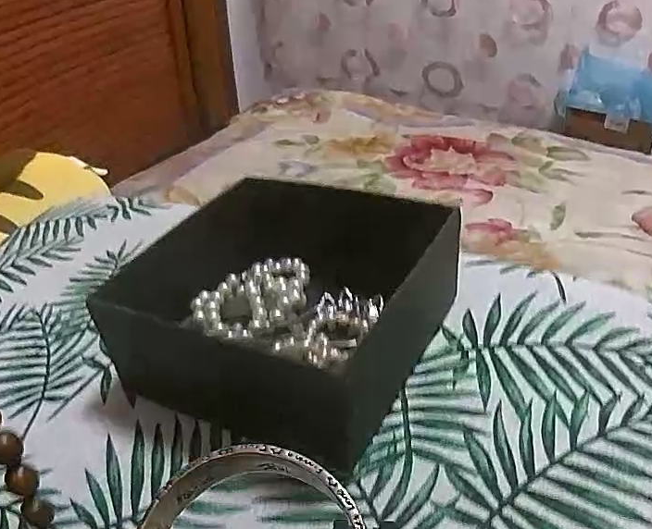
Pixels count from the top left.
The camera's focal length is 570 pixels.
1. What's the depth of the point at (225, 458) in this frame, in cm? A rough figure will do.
about 14 cm
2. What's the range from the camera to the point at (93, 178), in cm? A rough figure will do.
about 79 cm
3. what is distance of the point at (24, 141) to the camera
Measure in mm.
about 987 mm
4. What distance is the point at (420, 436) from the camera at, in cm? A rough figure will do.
about 23 cm
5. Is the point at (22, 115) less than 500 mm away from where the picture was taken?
no
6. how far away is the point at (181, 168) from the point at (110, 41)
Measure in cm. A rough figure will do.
about 36 cm
